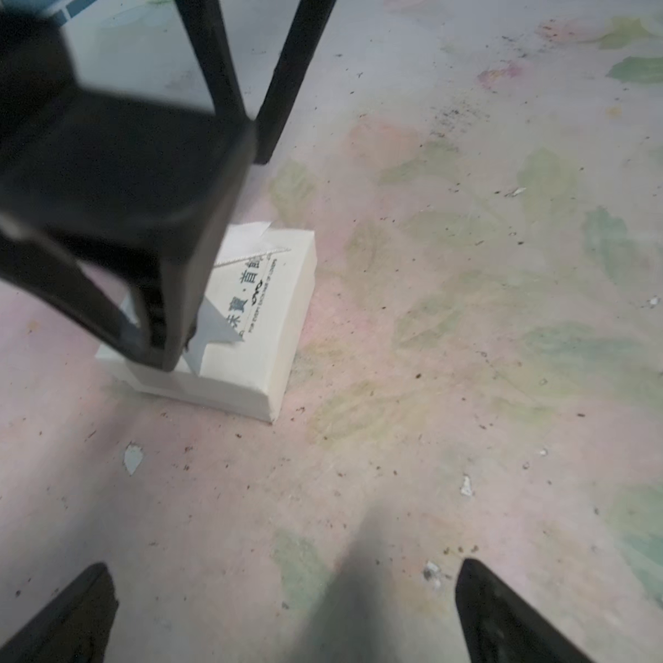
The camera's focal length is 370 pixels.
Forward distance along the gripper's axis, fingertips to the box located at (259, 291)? 7.3 centimetres
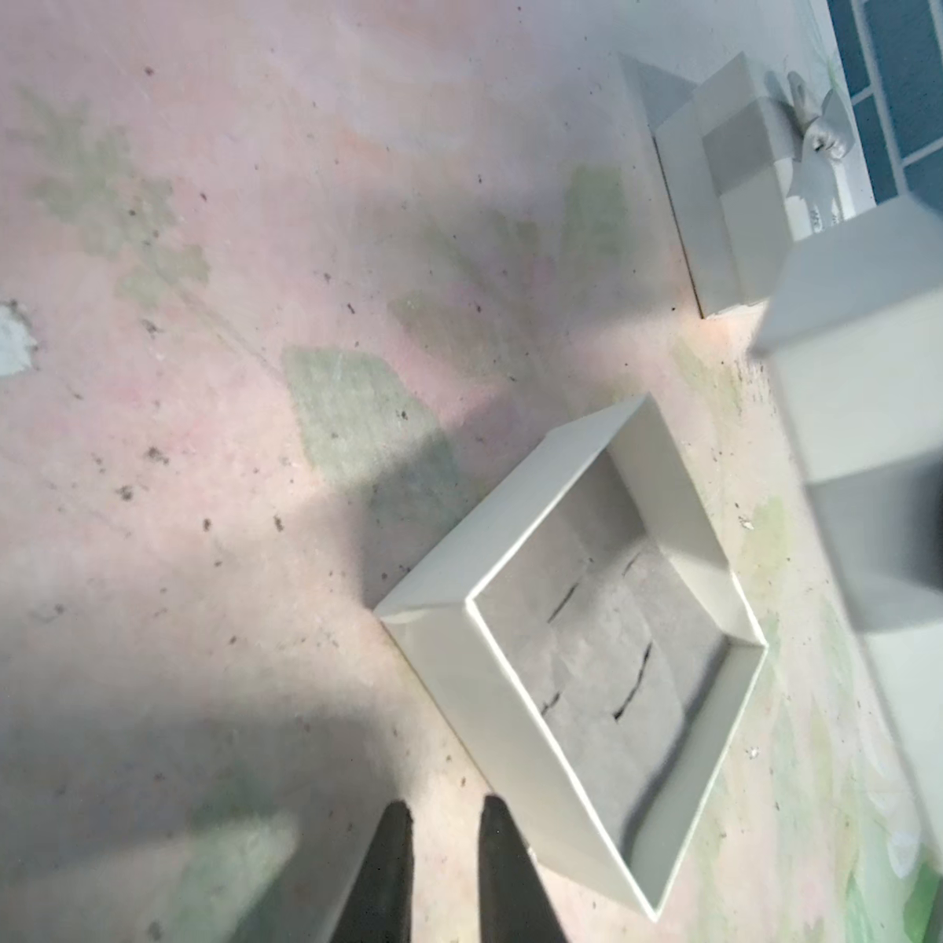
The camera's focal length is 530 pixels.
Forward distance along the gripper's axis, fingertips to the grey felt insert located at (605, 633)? 4.7 centimetres
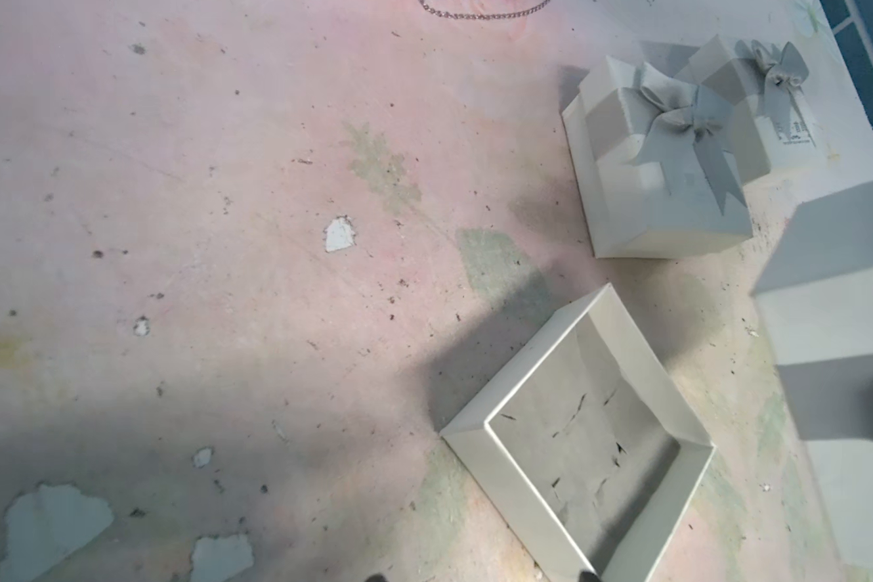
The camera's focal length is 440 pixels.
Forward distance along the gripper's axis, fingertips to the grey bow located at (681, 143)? 13.4 centimetres
